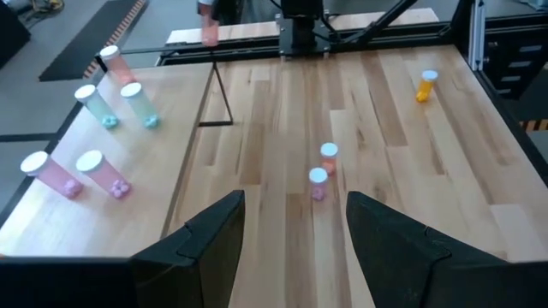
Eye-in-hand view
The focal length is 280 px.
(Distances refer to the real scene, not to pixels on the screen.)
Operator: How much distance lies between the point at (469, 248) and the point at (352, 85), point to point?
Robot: approx. 23.2 inches
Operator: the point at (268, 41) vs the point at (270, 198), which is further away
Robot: the point at (268, 41)
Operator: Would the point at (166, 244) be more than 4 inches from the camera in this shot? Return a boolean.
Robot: false
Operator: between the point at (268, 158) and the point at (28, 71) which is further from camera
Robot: the point at (28, 71)
